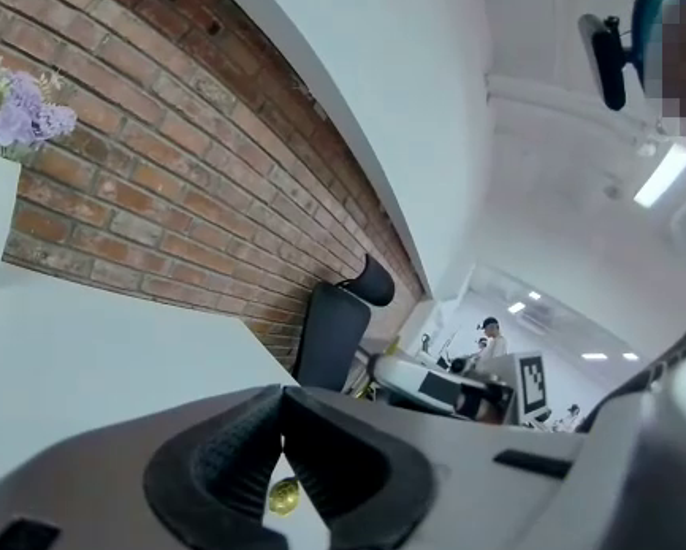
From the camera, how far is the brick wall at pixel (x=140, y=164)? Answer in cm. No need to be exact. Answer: Approx. 34 centimeters
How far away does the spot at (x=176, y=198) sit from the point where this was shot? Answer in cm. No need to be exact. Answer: Approx. 44 centimeters
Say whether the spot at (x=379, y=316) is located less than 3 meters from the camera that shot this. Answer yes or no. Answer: Yes
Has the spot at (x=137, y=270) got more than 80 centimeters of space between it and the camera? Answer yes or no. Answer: No
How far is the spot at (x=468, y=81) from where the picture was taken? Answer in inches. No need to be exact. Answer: Approx. 46 inches
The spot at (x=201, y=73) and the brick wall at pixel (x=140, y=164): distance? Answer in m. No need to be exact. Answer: Approx. 0.24 meters
